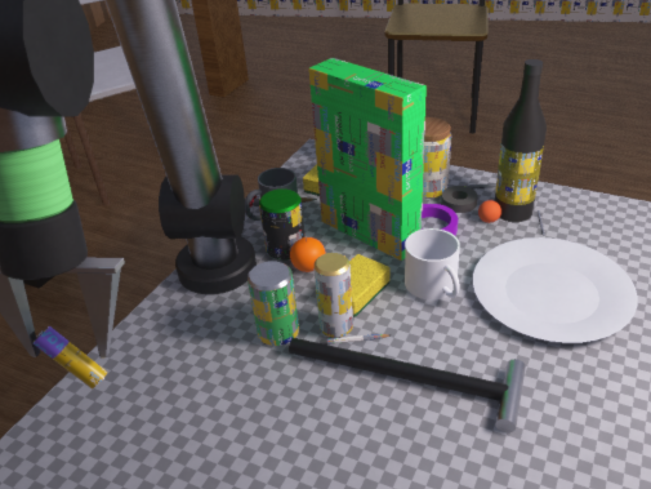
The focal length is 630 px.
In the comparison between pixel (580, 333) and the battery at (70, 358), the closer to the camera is the battery at (70, 358).
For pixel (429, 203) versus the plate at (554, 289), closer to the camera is the plate at (554, 289).
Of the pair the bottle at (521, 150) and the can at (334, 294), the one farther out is the bottle.
